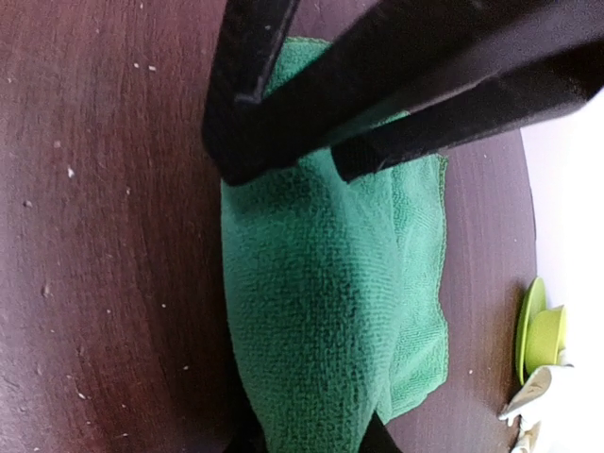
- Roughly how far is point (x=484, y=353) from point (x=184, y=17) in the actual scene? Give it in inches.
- 12.8 inches
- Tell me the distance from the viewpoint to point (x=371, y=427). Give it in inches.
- 2.5 inches
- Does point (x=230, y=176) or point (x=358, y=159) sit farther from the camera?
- Point (x=358, y=159)
